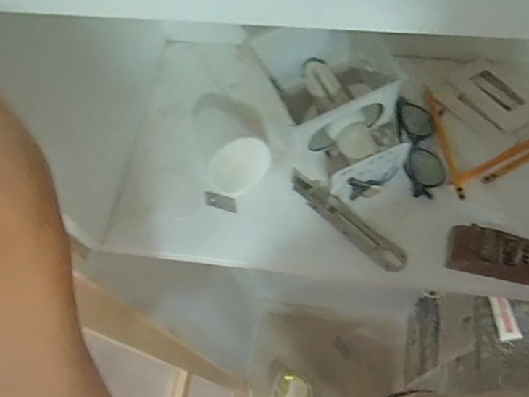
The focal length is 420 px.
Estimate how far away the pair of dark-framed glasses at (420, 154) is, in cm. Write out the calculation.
Opposite edges: (403, 96), (430, 199)
Physical size across the view ≈ 13.0 cm
Size in the image = sqrt((430 - 403)^2 + (199 - 96)^2) = 106 px
Distance from the camera = focal length * physical size / size in the image = 420 * 13.0 / 106 = 51.5 cm
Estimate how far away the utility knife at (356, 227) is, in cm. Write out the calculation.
Opposite edges: (291, 176), (404, 269)
Physical size across the view ≈ 17.0 cm
Size in the image = sqrt((404 - 291)^2 + (269 - 176)^2) = 146 px
Distance from the camera = focal length * physical size / size in the image = 420 * 17.0 / 146 = 48.9 cm
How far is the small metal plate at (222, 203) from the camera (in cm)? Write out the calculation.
Opposite edges: (204, 197), (237, 207)
Physical size across the view ≈ 4.2 cm
Size in the image = sqrt((237 - 204)^2 + (207 - 197)^2) = 34 px
Distance from the camera = focal length * physical size / size in the image = 420 * 4.2 / 34 = 51.9 cm
